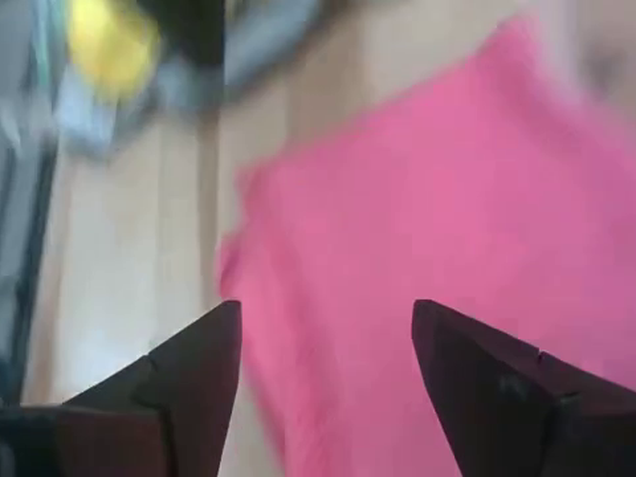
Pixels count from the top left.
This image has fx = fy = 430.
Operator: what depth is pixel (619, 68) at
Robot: Roughly 18.2 centimetres
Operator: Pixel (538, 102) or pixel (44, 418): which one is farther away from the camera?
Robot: Pixel (538, 102)
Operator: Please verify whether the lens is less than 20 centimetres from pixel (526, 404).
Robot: Yes
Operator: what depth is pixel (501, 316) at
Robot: Roughly 17.0 centimetres
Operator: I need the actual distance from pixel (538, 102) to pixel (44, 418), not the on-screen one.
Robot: Roughly 20.8 centimetres
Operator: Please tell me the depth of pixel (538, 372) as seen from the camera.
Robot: Roughly 7.0 centimetres
